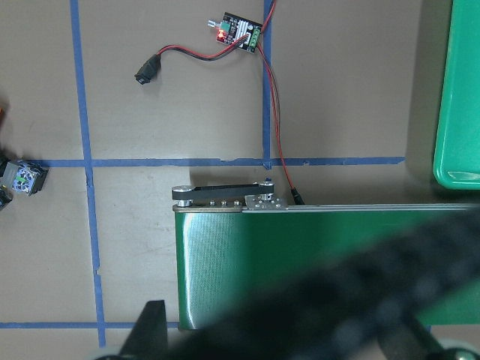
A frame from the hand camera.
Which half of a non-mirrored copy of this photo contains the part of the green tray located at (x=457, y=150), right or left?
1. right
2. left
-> 1. right
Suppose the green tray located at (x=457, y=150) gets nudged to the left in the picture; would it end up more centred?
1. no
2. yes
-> 2. yes
